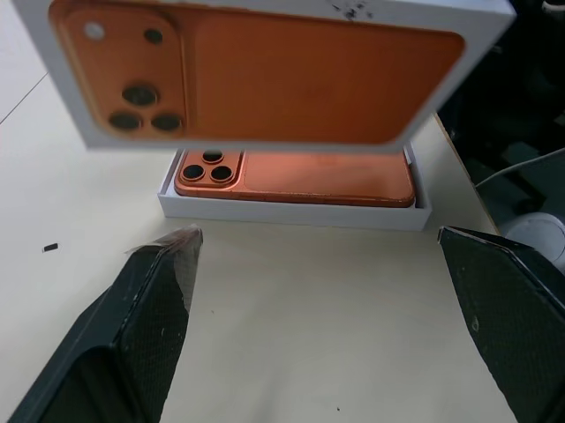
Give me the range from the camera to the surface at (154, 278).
I'd say 6.8 centimeters.

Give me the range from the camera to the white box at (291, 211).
I'd say 22.7 centimeters.

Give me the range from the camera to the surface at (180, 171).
I'd say 23.5 centimeters.

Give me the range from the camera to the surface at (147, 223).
I'd say 23.5 centimeters.

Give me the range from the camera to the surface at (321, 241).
I'd say 22.6 centimeters.

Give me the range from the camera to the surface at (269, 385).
I'd say 16.7 centimeters.

